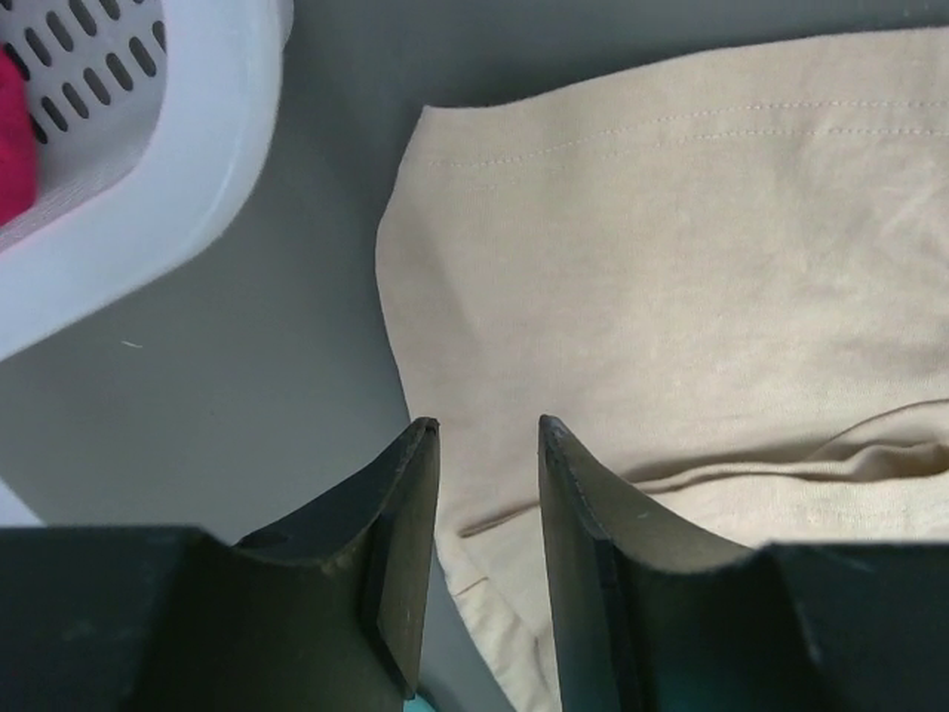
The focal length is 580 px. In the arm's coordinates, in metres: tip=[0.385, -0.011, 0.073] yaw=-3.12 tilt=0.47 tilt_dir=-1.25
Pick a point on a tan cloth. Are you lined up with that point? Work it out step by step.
Tan cloth: at (684, 258)
Spot straight below the gripper: (510, 349)
Offset right in the image ~ 0.053 m
Offset up in the image ~ 0.034 m
Image right, in the arm's axes = (cos(yaw), sin(yaw)) = (cos(-3.12), sin(-3.12)) = (-1.000, -0.022)
Image up, in the arm's axes = (-sin(yaw), cos(yaw)) = (0.022, -1.000)
Move = offset right * image right + offset up * image up = 0.053 * (-1.000, -0.022) + 0.034 * (0.022, -1.000) = (-0.052, -0.035) m
Target = tip + move = (0.385, -0.011) + (-0.052, -0.035) = (0.333, -0.046) m
Distance to move = sqrt((-0.052)**2 + (-0.035)**2) = 0.063 m
Lined up (within 0.02 m)? 0.063 >= 0.02, so no
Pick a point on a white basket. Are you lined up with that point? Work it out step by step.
White basket: at (129, 196)
Spot straight below the gripper: (510, 349)
Offset right in the image ~ -0.041 m
Offset up in the image ~ 0.067 m
Image right, in the arm's axes = (cos(yaw), sin(yaw)) = (cos(-3.12), sin(-3.12)) = (-1.000, -0.022)
Image up, in the arm's axes = (-sin(yaw), cos(yaw)) = (0.022, -1.000)
Move = offset right * image right + offset up * image up = -0.041 * (-1.000, -0.022) + 0.067 * (0.022, -1.000) = (0.042, -0.066) m
Target = tip + move = (0.385, -0.011) + (0.042, -0.066) = (0.427, -0.077) m
Distance to move = sqrt(0.042**2 + (-0.066)**2) = 0.078 m
Lined up (within 0.02 m)? 0.078 >= 0.02, so no
